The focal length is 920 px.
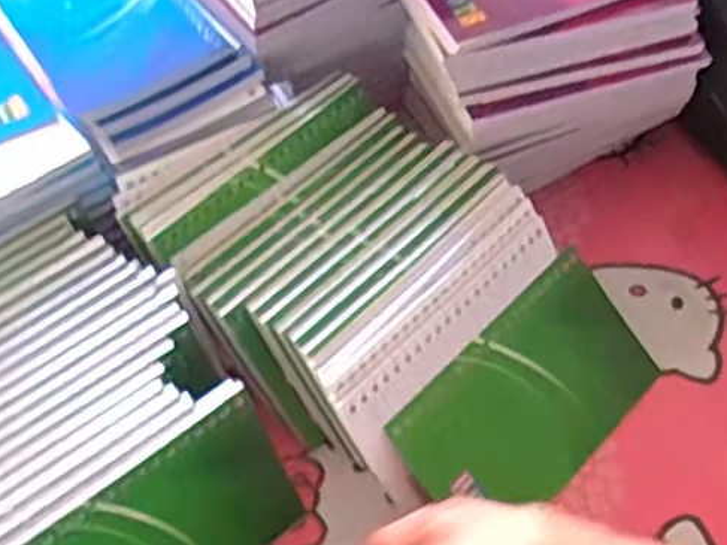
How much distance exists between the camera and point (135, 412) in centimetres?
35.8

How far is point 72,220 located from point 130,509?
0.432 feet

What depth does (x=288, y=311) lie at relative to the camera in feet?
1.282

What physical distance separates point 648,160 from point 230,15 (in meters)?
0.246

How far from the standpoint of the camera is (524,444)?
40.9 centimetres

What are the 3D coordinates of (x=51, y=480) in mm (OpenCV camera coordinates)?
(-114, 76, 344)

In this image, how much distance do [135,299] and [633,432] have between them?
0.230 m

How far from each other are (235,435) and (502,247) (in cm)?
14.3

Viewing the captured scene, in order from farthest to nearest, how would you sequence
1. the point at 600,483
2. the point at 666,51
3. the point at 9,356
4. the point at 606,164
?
the point at 606,164 → the point at 666,51 → the point at 600,483 → the point at 9,356

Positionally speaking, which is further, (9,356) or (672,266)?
(672,266)

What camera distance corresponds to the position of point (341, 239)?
1.349 feet

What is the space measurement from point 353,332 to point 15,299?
140mm

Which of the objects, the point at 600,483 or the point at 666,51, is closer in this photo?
the point at 600,483

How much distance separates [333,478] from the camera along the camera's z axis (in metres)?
0.416

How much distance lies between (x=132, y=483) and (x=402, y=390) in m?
0.112

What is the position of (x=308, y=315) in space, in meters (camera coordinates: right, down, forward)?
(-0.023, 0.018, 0.390)

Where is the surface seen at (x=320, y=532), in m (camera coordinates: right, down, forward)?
(-0.019, 0.112, 0.400)

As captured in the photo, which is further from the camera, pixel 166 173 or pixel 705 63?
pixel 705 63

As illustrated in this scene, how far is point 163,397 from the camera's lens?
361 mm

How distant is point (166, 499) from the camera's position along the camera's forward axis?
36.0cm

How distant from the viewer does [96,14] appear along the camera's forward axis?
451 mm

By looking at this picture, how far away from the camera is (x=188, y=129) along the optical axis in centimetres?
43.5

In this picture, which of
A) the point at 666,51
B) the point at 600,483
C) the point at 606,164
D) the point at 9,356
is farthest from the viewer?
the point at 606,164
